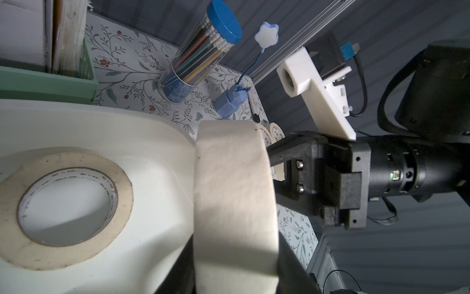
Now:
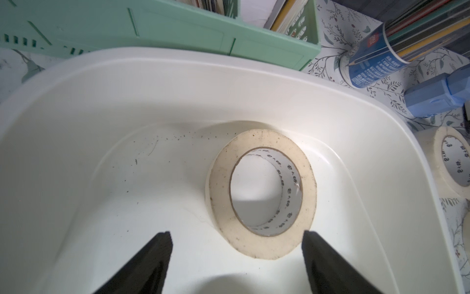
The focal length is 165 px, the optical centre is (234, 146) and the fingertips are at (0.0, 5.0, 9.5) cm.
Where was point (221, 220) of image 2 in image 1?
[8, 253]
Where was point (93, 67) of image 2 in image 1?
out of view
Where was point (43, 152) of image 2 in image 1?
out of view
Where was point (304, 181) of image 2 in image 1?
[118, 184]
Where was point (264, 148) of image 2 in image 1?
[66, 169]
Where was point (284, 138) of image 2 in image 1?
[89, 155]
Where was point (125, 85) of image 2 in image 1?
out of view
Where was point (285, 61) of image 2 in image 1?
[73, 92]
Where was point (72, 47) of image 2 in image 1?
out of view
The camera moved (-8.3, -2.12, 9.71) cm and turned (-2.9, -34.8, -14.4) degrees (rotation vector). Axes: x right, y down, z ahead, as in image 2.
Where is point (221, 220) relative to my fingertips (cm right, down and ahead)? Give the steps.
Same point in image 1: (8, 253)
Lens distortion: small
With the camera's turn undone = (8, 253) rotated by (2.9, 34.8, 14.4) degrees = (169, 177)
Shift in x = 169 - 221 = -52 px
Pixels from centre = 169 - 234 = -65 px
Depth = (focal length × move right - pixels from centre × move ahead) / shift = (165 × (-8.3) - (-65) × 9.71) / (-52) = (-1369.5 - (-631.15)) / (-52) = -738.35 / (-52) = 14.2 cm
Right of the camera ≈ -1.2 cm
Down from the camera ≈ 6.0 cm
Offset = (right, down, depth) - fingertips = (-1.2, 6.0, 14.2) - (0.0, 5.0, 9.5) = (-1.2, 1.0, 4.7) cm
Between the fingers? no
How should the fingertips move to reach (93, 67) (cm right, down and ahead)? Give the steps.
Same point in image 1: out of view, so can't triangulate
Depth ≈ 9.3 cm
Right of the camera ≈ -8.0 cm
Down from the camera ≈ -4.2 cm
Offset = (right, down, depth) - fingertips = (-8.0, -4.2, 9.3) - (0.0, 5.0, 9.5) = (-8.0, -9.2, -0.2) cm
Between the fingers? no
